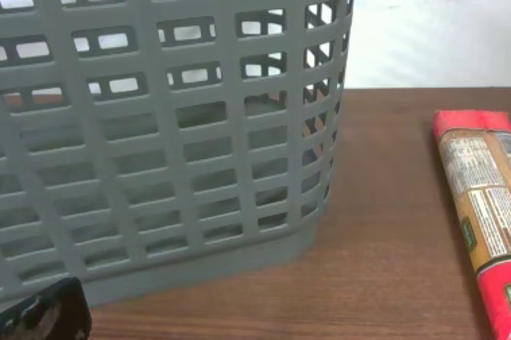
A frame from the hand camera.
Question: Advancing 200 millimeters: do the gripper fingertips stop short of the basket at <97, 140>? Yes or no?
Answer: No

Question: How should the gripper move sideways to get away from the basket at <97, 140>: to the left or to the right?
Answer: Right

